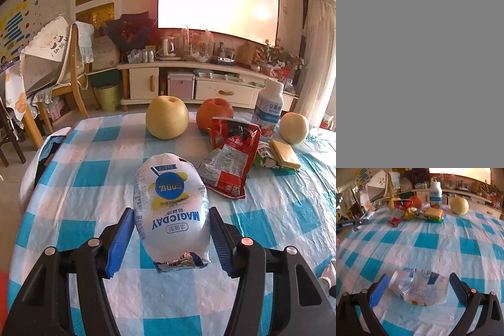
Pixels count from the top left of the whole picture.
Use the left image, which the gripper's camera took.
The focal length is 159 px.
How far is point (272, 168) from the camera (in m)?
0.248
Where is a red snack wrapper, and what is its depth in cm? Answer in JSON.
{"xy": [231, 160], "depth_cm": 20.9}
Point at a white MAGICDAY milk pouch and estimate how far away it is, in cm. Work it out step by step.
Pixel: (170, 204)
Edges: (134, 212), (208, 209)
Size in the image = sqrt((208 - 134)^2 + (212 - 209)^2) = 74 px
Physical size: about 5.4 cm
Distance from the camera = focal length * physical size / size in the image = 159 * 5.4 / 74 = 11.6 cm
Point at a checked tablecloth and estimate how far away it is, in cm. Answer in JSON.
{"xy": [81, 181], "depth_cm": 21.8}
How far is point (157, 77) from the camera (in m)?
1.121
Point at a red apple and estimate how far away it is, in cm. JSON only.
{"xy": [214, 112], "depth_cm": 27.3}
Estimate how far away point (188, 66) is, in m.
1.077
